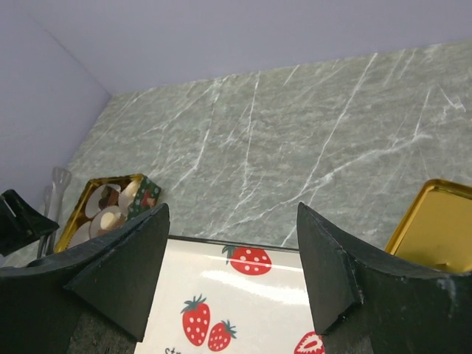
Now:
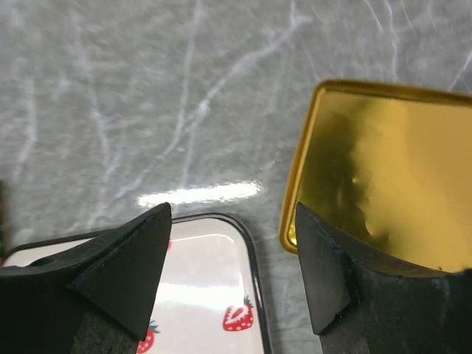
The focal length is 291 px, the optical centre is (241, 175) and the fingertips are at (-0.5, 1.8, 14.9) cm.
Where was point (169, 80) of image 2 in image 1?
[307, 153]
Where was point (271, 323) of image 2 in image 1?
out of view
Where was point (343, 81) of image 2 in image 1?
[452, 183]
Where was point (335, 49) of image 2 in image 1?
[448, 161]
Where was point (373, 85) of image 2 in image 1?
out of view
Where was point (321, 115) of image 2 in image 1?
[426, 205]
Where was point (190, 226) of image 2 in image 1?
[285, 257]
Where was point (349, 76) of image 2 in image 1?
[457, 182]
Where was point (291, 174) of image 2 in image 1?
[389, 242]
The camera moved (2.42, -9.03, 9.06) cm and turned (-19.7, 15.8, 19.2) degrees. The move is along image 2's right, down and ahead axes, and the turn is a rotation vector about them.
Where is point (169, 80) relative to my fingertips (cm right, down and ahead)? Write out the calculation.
Same point in image 1: (307, 153)
Lens distortion: small
Corrected for the turn = (307, 153) rotated by (19.7, -15.8, -19.2) degrees = (199, 39)
Parallax in y = 39 − 80 = -41 px
Pixels from centre = 39 − 175 = -136 px
Depth = (focal length × move down − pixels from centre × move ahead) ÷ parallax = (291 × (-9.03) − (-136) × 9.06) ÷ (-41) = (-2627.73 − (-1232.16)) ÷ (-41) = -1395.57 ÷ (-41) = 34.0 cm
Right of the camera ≈ -8.5 cm
Down from the camera ≈ -11.3 cm
Offset = (right, down, depth) − fingertips = (-8.5, -11.3, 34.0) − (-0.5, 1.8, 14.9) = (-8.0, -13.1, 19.1) cm
Between the fingers? no
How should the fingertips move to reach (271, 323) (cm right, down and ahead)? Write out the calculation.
Same point in image 1: out of view, so can't triangulate
Depth by eye ≈ 28.7 cm
Right of the camera = (x − centre x) × depth ÷ focal length = (271 − 241) × 28.7 ÷ 291 = 3.0 cm
Down from the camera = (y − centre y) × depth ÷ focal length = (323 − 175) × 28.7 ÷ 291 = 14.6 cm
Offset = (right, down, depth) − fingertips = (3.0, 14.6, 28.7) − (-0.5, 1.8, 14.9) = (3.5, 12.8, 13.8) cm
Between the fingers? no
